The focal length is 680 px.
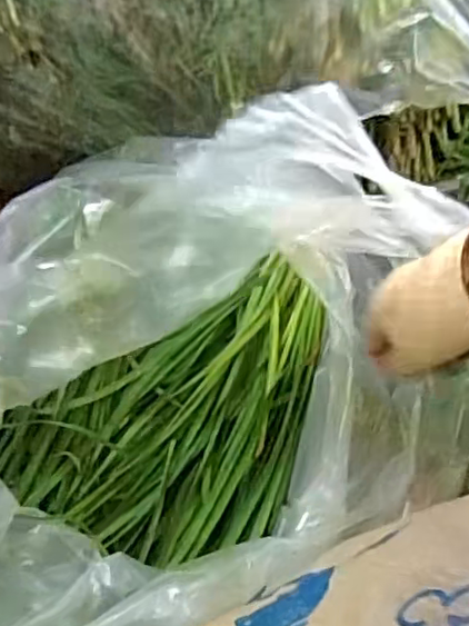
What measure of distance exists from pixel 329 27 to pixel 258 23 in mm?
63

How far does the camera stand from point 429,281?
1.608ft

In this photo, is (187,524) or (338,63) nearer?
(187,524)

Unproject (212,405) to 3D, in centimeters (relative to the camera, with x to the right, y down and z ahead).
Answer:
(-2.0, 8.7, 62.4)

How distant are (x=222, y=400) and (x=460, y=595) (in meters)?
0.445

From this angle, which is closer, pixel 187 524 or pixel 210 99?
pixel 187 524

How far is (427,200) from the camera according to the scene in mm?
531

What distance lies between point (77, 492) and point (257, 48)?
0.427 meters

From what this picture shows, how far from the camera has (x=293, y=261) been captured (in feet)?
2.118

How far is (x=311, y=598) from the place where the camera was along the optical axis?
0.228 meters

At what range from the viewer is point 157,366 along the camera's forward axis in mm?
635

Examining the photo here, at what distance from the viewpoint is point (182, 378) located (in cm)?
63.6

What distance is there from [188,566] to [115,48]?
1.571 feet

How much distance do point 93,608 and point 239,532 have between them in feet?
0.525

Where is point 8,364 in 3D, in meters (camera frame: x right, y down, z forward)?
(-0.184, 0.043, 0.545)

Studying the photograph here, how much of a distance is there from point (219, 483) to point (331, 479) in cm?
9.8

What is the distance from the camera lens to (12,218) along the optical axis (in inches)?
25.16

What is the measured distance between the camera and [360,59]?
2.280 feet

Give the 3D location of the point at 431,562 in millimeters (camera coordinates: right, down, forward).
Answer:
(62, 78, 209)

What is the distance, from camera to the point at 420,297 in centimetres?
49.2
